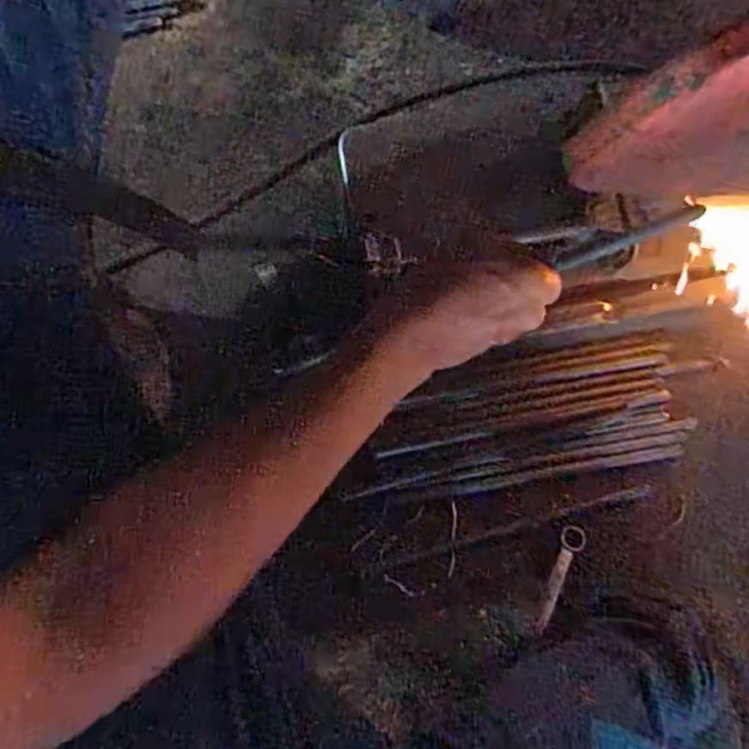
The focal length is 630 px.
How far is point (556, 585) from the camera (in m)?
0.624
